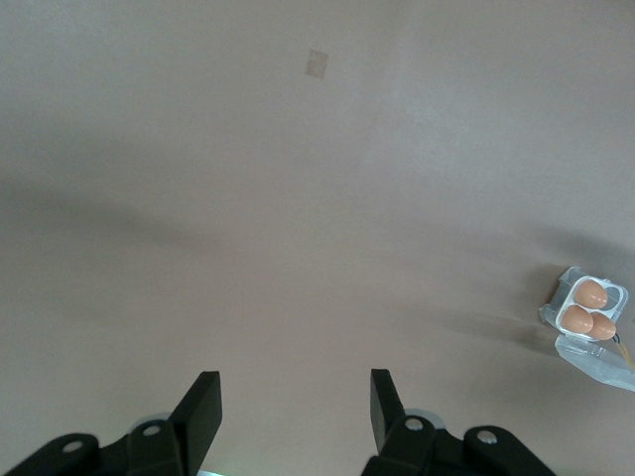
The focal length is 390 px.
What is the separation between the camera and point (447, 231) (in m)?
0.56

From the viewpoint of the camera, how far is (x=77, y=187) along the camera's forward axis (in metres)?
0.47

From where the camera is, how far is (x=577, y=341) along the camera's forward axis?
61.0cm

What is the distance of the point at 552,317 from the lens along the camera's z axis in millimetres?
610

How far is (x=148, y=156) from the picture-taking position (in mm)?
472

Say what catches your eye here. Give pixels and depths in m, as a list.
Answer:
- box (567,315): 0.593 m

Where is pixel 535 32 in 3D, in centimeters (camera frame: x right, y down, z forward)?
(28.0, -27.4, 49.7)

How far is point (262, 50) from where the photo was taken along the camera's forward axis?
0.46 meters

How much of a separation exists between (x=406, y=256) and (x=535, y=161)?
230mm

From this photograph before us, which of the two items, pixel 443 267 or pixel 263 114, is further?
pixel 443 267

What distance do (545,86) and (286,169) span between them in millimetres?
371

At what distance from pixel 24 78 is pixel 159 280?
0.908ft

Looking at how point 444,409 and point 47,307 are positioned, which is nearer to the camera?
point 47,307

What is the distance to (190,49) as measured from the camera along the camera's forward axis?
0.45 m

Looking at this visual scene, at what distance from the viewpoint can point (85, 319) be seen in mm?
520

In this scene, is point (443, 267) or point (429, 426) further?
point (443, 267)

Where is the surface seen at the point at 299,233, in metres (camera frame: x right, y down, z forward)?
(-0.030, -0.012, 0.529)

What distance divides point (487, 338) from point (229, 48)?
57.2 cm
